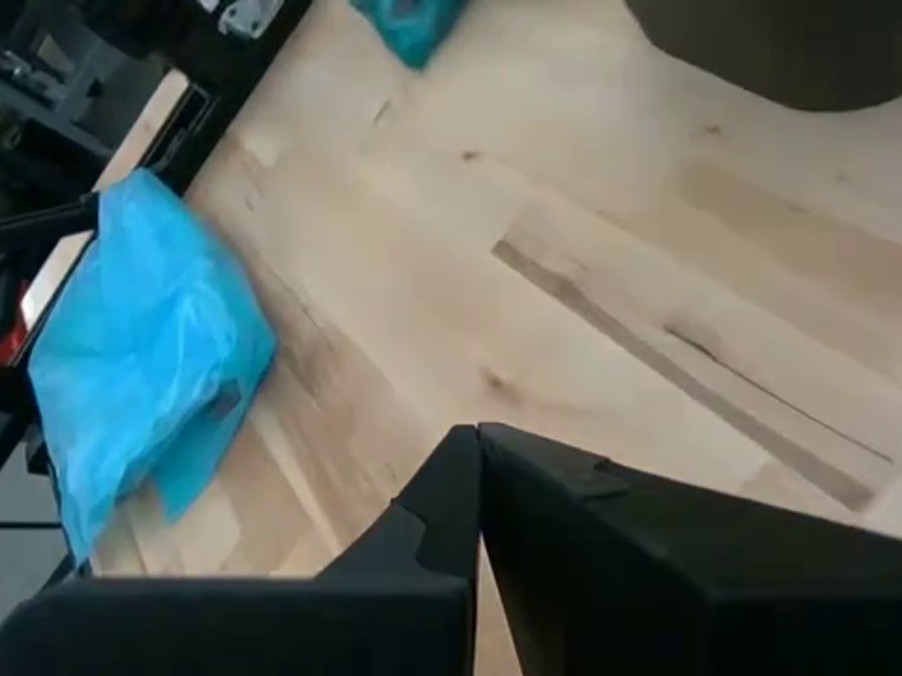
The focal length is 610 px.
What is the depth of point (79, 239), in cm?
62.5
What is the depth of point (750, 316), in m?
0.24
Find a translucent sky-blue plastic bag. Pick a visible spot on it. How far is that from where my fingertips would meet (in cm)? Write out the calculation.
Where the fingertips would meet: pixel (475, 445), depth ≈ 10.9 cm
Translucent sky-blue plastic bag: pixel (156, 344), depth ≈ 42.6 cm
Forward = object depth − fingertip depth = 42.6 − 10.9 = 31.7 cm
Right of the fingertips ≈ -19.3 cm
Down from the fingertips ≈ -1.6 cm
Distance = √(forward² + right² + down²) = √(31.7² + (-19.3)² + (-1.6)²) = 37.1 cm
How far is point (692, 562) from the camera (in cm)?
4.6
